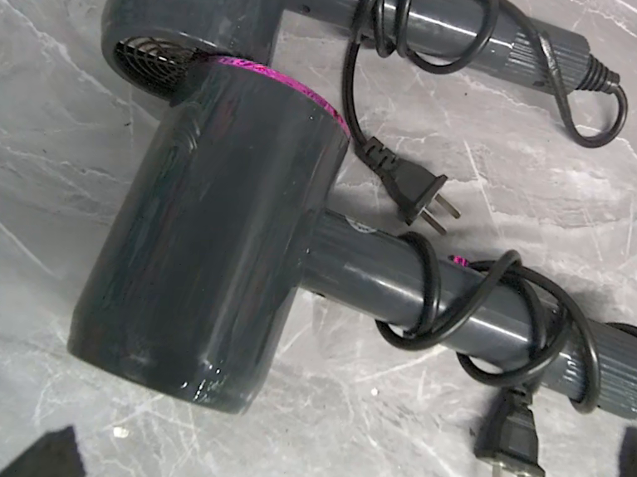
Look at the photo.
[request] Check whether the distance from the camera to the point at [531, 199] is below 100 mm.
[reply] no
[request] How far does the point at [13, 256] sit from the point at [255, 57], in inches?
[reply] 5.1 in
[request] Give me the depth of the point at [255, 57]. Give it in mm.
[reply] 231 mm
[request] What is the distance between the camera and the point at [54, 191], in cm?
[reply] 26.0 cm
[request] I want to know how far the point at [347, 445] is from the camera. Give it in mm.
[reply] 258 mm
